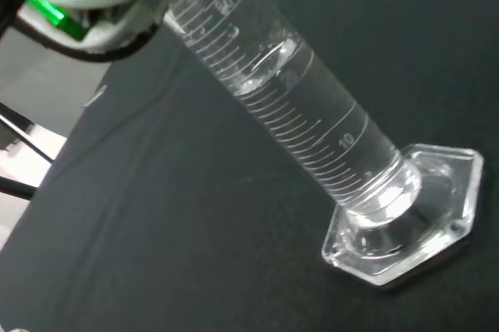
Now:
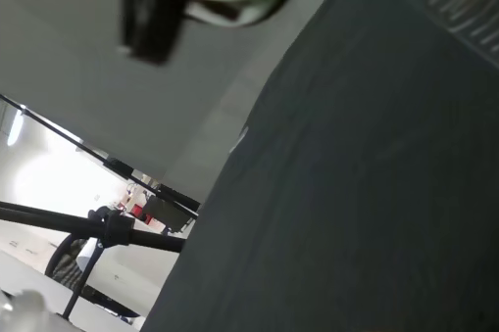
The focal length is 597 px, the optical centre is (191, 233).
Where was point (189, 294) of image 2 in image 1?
[44, 252]
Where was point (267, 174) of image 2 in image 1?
[128, 153]
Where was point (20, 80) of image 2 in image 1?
out of view
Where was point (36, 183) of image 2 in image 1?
out of view
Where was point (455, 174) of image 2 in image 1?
[287, 224]
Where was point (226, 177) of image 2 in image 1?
[83, 136]
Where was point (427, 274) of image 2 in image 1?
[261, 298]
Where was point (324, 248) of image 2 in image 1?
[183, 250]
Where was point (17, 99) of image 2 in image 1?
out of view
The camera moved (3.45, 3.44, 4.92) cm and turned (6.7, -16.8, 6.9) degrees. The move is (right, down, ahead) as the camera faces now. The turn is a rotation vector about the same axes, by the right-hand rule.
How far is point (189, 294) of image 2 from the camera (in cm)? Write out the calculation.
In image 1: (44, 252)
Lens distortion: small
Corrected for the turn = (44, 252) rotated by (-6.7, 16.8, -6.9) degrees = (229, 328)
Parallax in x = 229 - 189 = 40 px
Pixels from centre = 229 - 191 = 38 px
Depth = (focal length * move right - pixels from centre * move ahead) / parallax = (597 * 3.45 - 38 * 4.92) / 40 = (2059.65 - 186.96) / 40 = 1872.69 / 40 = 46.8 cm
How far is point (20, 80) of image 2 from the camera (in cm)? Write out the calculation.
In image 1: out of view, so can't triangulate
Estimated depth ≈ 158.0 cm
